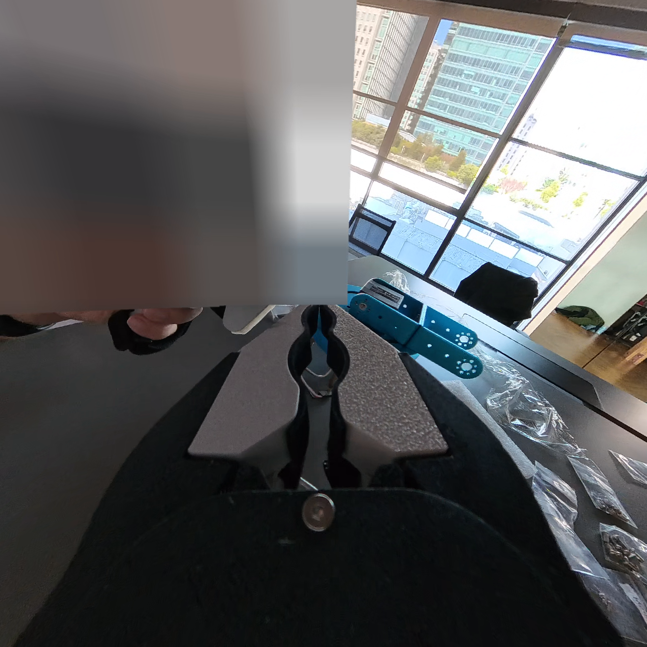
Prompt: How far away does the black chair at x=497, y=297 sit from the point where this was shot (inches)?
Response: Approximately 94.6 inches

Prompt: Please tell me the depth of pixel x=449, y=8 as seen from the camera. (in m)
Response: Approximately 2.610 meters

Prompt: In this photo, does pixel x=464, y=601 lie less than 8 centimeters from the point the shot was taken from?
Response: Yes

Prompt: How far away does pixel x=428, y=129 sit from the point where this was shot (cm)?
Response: Approximately 307.4 centimeters

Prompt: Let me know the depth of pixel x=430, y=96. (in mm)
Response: Approximately 2975 millimeters

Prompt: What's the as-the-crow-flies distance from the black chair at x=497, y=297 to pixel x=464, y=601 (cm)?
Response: Approximately 282.2 centimeters

